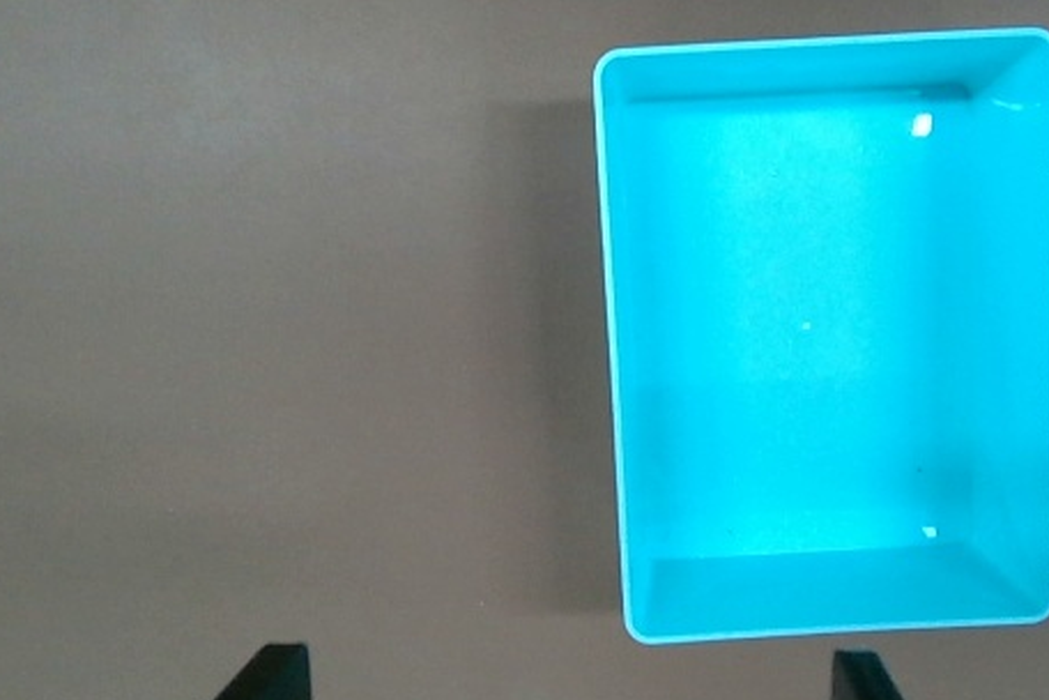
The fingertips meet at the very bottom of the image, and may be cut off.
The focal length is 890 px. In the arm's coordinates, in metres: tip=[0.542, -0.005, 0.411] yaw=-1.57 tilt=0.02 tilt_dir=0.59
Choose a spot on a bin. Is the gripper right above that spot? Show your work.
Bin: pixel (829, 330)
Spot straight below the gripper: (619, 406)
Gap right in the picture ≈ 0.131 m
Gap up in the picture ≈ 0.030 m
Picture right, in the arm's axes = (cos(yaw), sin(yaw)) = (cos(-1.57), sin(-1.57)) = (0.001, -1.000)
Picture up, in the arm's axes = (-sin(yaw), cos(yaw)) = (1.000, 0.001)
Move = gap right * picture right + gap up * picture up = 0.131 * (0.001, -1.000) + 0.030 * (1.000, 0.001) = (0.030, -0.131) m
Goal = tip + move = (0.542, -0.005) + (0.030, -0.131) = (0.572, -0.136) m
Distance to move = sqrt(0.030^2 + (-0.131)^2) = 0.134 m
Lined up (within 0.02 m)? 0.134 >= 0.02, so no
